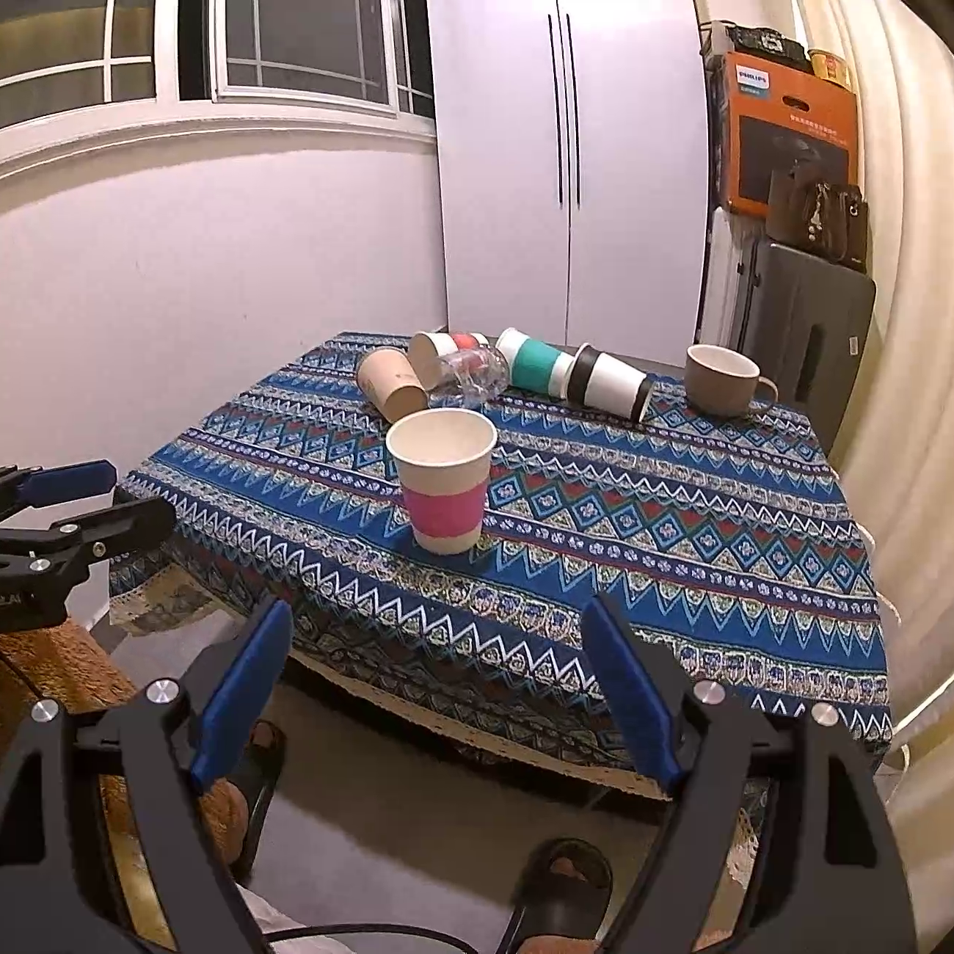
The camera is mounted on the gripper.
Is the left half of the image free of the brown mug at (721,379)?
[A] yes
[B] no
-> A
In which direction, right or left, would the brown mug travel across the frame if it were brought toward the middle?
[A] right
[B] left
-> B
